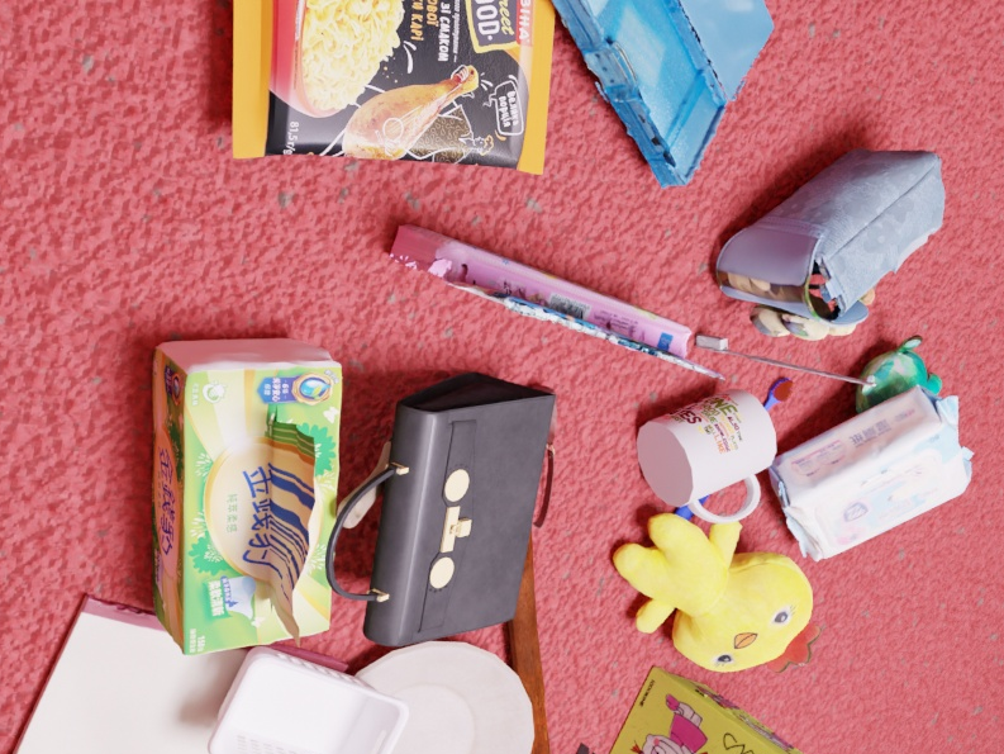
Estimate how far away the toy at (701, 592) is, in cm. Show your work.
Endpoints: (621, 577), (807, 577)
Actual size ≈ 16.4 cm
Size in pixels = 807 - 621 = 186 px
Focal length ≈ 1160 px
Depth = focal length × actual size / size in pixels = 1160 × 16.4 / 186 = 102.3 cm
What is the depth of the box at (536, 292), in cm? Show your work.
Endpoints: (390, 249), (722, 376)
Actual size ≈ 24.7 cm
Size in pixels = √((722 - 390)² + (376 - 249)²) = 355 px
Depth = focal length × actual size / size in pixels = 1160 × 24.7 / 355 = 80.7 cm
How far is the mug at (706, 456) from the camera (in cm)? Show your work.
Endpoints: (636, 449), (776, 449)
Actual size ≈ 11.8 cm
Size in pixels = 776 - 636 = 140 px
Depth = focal length × actual size / size in pixels = 1160 × 11.8 / 140 = 97.8 cm
